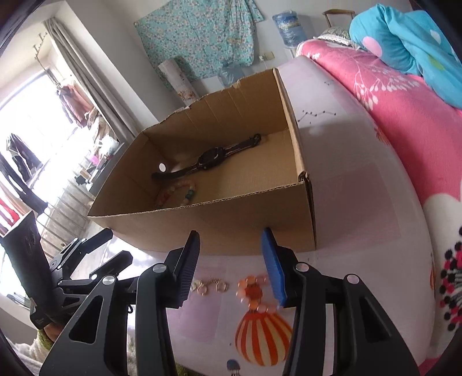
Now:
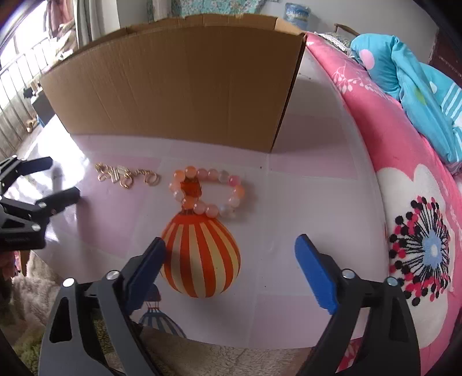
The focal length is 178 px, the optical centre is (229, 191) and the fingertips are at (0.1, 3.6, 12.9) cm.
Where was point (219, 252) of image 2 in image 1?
[280, 338]
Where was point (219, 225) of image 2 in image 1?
[279, 317]
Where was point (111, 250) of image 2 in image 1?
[200, 340]
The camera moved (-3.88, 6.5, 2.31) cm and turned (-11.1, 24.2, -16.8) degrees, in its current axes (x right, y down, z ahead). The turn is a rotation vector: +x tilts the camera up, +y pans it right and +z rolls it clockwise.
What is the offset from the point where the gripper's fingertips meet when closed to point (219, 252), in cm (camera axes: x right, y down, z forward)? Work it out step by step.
Same point in image 1: (280, 338)
Lens distortion: too large to triangulate
Depth: about 11.7 cm
Right of the camera: about -0.7 cm
Down from the camera: about 4.2 cm
Offset = (right, down, depth) - fingertips = (-0.7, 4.2, 11.7) - (0.1, 3.6, 12.9) = (-0.8, 0.6, -1.2) cm
Between the fingers? yes
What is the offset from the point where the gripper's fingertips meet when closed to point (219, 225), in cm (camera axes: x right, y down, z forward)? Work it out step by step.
Same point in image 1: (279, 317)
Lens distortion: too large to triangulate
Depth: about 12.7 cm
Right of the camera = (x - centre x) * depth / focal length = (219 - 229) * 12.7 / 178 = -0.7 cm
Down from the camera = (y - centre y) * depth / focal length = (225 - 191) * 12.7 / 178 = 2.4 cm
Offset = (right, down, depth) - fingertips = (-0.7, 2.4, 12.7) - (0.1, 3.6, 12.9) = (-0.8, -1.2, -0.2) cm
Between the fingers? maybe
